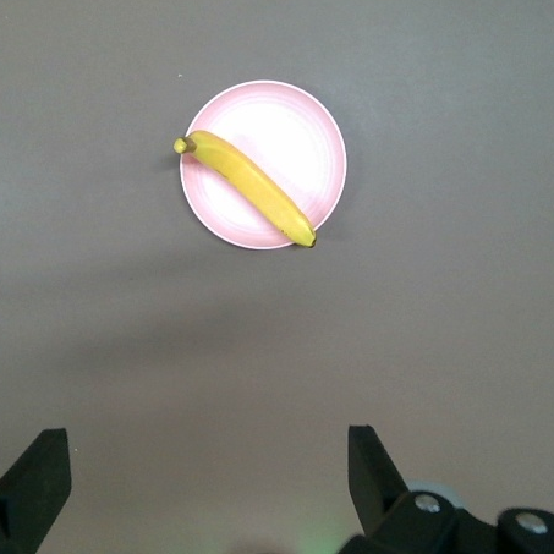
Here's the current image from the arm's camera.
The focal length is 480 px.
<question>How far is the banana at [217, 153] in front of your fingers, counting only the direction they point?
[A] 39.3 cm
[B] 377.7 cm
[C] 177.7 cm
[D] 83.6 cm</question>
<answer>A</answer>
<question>Is it an upward or downward move in the gripper's image to point at the banana at [217, 153]?
[A] up
[B] down</question>
<answer>A</answer>
